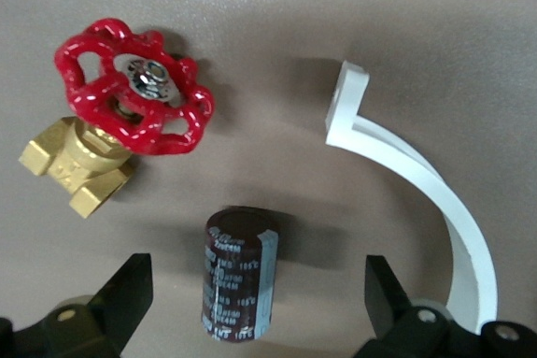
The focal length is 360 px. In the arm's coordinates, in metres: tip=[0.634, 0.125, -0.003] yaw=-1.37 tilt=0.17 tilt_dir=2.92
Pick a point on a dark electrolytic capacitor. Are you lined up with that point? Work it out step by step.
Dark electrolytic capacitor: at (240, 274)
Where the gripper would land: (258, 274)
Gap right in the image: about -0.002 m
Gap up in the image: about 0.018 m
Image right, in the arm's axes = (cos(yaw), sin(yaw)) = (cos(-1.37), sin(-1.37)) = (0.199, -0.980)
Image up, in the arm's axes = (-sin(yaw), cos(yaw)) = (0.980, 0.199)
Move = gap right * image right + gap up * image up = -0.002 * (0.199, -0.980) + 0.018 * (0.980, 0.199) = (0.017, 0.006) m
Goal = tip + move = (0.634, 0.125) + (0.017, 0.006) = (0.651, 0.131) m
Distance to move = sqrt(0.017^2 + 0.006^2) = 0.018 m
Lined up (within 0.02 m)? 0.018 < 0.02, so yes
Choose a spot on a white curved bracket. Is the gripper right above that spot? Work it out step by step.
White curved bracket: at (418, 180)
Where the gripper would land: (258, 274)
Gap right in the image: about 0.060 m
Gap up in the image: about 0.055 m
Image right, in the arm's axes = (cos(yaw), sin(yaw)) = (cos(-1.37), sin(-1.37)) = (0.199, -0.980)
Image up, in the arm's axes = (-sin(yaw), cos(yaw)) = (0.980, 0.199)
Move = gap right * image right + gap up * image up = 0.060 * (0.199, -0.980) + 0.055 * (0.980, 0.199) = (0.066, -0.048) m
Goal = tip + move = (0.634, 0.125) + (0.066, -0.048) = (0.700, 0.077) m
Distance to move = sqrt(0.066^2 + (-0.048)^2) = 0.082 m
Lined up (within 0.02 m)? 0.082 >= 0.02, so no
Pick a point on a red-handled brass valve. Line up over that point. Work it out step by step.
Red-handled brass valve: at (134, 92)
Where the gripper would land: (258, 274)
Gap right in the image: about -0.028 m
Gap up in the image: about 0.088 m
Image right, in the arm's axes = (cos(yaw), sin(yaw)) = (cos(-1.37), sin(-1.37)) = (0.199, -0.980)
Image up, in the arm's axes = (-sin(yaw), cos(yaw)) = (0.980, 0.199)
Move = gap right * image right + gap up * image up = -0.028 * (0.199, -0.980) + 0.088 * (0.980, 0.199) = (0.081, 0.045) m
Goal = tip + move = (0.634, 0.125) + (0.081, 0.045) = (0.715, 0.170) m
Distance to move = sqrt(0.081^2 + 0.045^2) = 0.093 m
Lined up before the move (within 0.02 m)? 0.093 >= 0.02, so no
